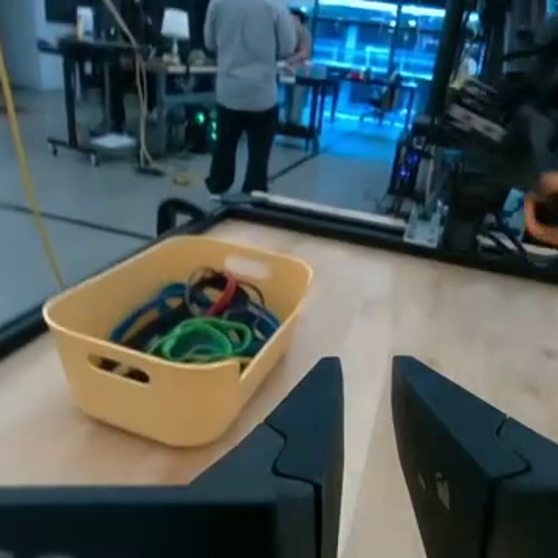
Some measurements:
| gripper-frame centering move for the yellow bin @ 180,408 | 4 in left, 5 in down. |
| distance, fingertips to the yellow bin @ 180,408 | 9 in. |
